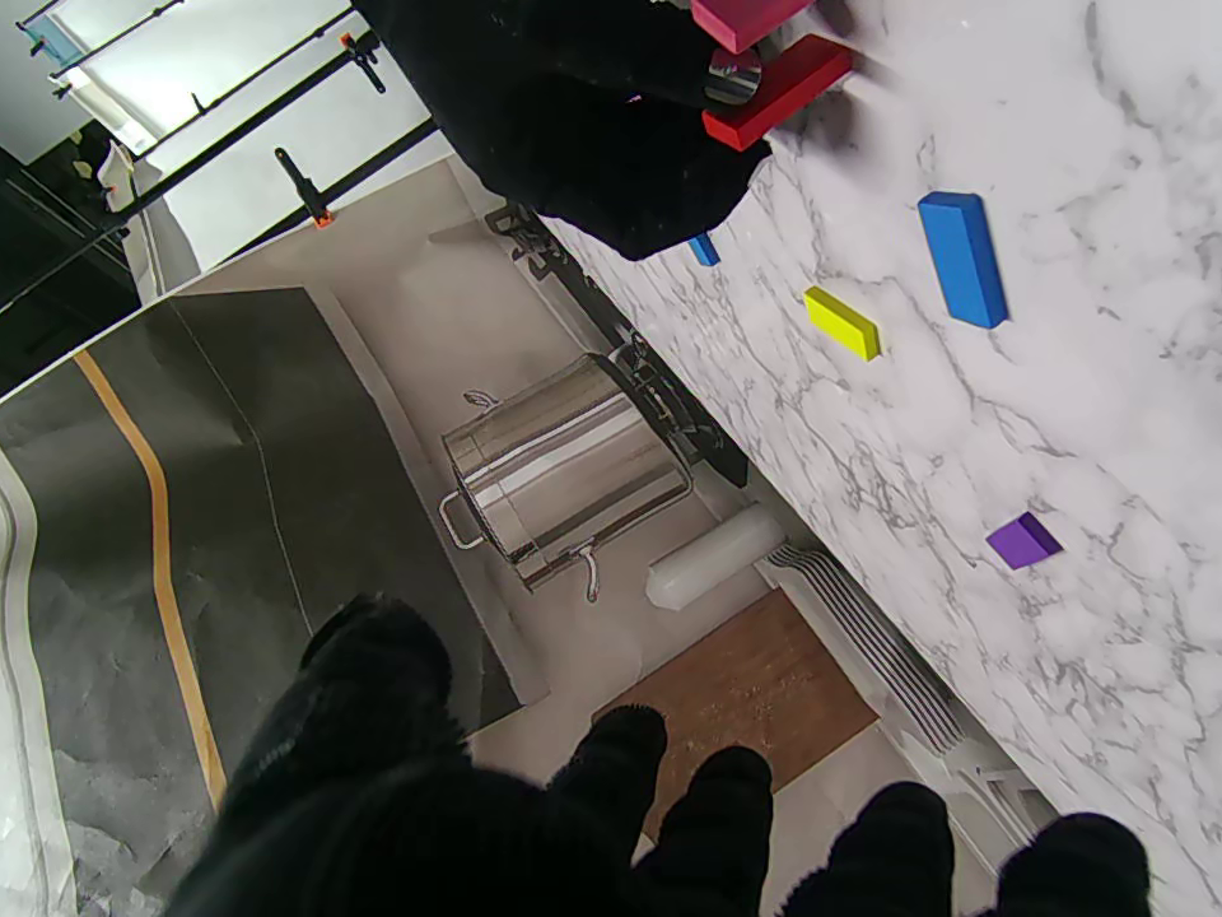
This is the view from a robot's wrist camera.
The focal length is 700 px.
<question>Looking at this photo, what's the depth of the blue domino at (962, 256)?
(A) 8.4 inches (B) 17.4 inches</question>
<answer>(A)</answer>
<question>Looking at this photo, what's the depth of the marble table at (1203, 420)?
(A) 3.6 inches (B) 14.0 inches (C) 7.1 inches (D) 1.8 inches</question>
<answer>(C)</answer>
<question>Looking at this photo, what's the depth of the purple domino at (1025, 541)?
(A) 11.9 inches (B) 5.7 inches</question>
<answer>(A)</answer>
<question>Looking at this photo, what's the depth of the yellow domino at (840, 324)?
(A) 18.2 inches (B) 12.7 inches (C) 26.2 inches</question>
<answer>(B)</answer>
